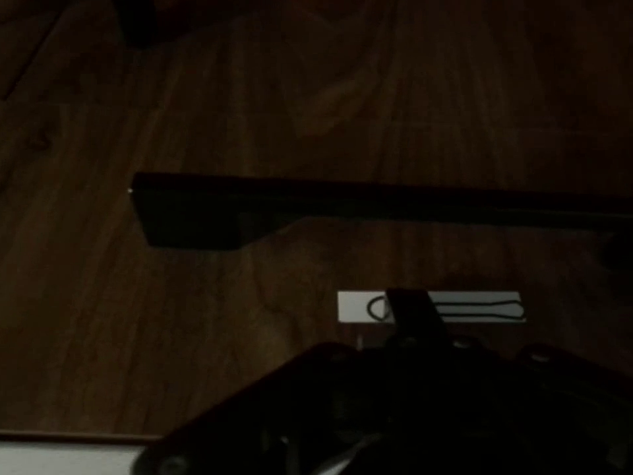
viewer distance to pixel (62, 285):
8.2 in
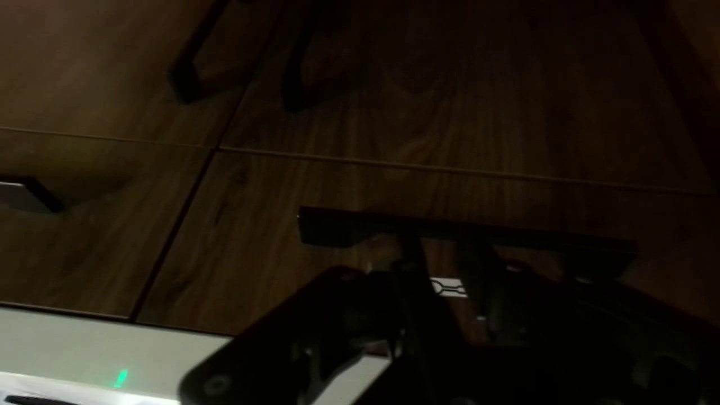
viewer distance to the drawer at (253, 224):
12.2 in
